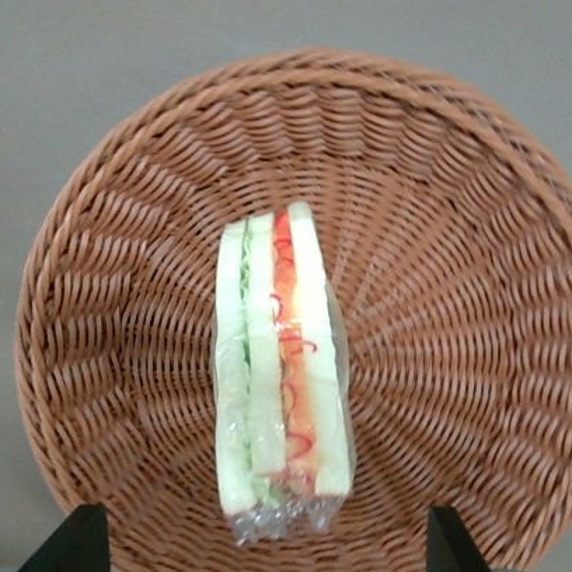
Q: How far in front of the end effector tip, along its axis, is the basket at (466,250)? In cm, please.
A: 14.2
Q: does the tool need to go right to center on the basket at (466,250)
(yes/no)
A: yes
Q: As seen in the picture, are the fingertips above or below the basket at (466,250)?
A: below
